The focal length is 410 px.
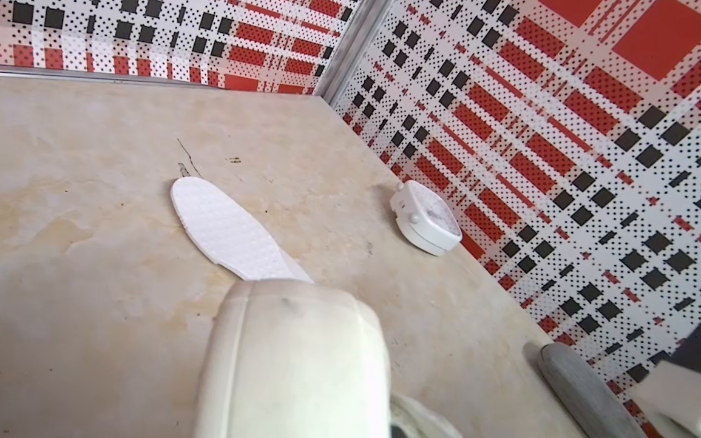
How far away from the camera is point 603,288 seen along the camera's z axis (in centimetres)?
62.0

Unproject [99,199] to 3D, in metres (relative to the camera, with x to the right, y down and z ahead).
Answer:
(-0.220, -0.016, 0.329)

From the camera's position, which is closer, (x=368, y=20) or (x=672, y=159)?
(x=672, y=159)

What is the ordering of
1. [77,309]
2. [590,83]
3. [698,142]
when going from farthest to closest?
[590,83] > [698,142] > [77,309]

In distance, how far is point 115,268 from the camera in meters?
0.30

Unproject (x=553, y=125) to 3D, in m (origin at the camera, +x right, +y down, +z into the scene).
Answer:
(0.277, -0.123, 0.620)

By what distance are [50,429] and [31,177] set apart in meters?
0.20

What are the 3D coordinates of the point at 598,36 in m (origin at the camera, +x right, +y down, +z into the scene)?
(0.312, -0.221, 0.577)

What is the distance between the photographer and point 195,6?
521 mm

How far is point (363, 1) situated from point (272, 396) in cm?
75.0

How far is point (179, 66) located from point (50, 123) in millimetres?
243

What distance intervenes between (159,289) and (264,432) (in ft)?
0.90

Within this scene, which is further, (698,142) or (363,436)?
(698,142)

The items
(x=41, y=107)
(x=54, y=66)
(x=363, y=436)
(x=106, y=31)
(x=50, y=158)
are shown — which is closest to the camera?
(x=363, y=436)

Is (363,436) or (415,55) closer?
(363,436)

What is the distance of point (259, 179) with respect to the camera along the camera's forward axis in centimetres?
48.0

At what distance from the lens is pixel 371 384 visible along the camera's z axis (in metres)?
0.08

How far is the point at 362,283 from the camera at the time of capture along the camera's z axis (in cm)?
45.6

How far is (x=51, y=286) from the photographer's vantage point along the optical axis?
0.849 feet

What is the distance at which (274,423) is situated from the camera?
0.07 meters

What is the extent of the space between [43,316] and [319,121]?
510 mm

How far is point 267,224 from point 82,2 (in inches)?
12.46

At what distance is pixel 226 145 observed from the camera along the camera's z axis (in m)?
0.49
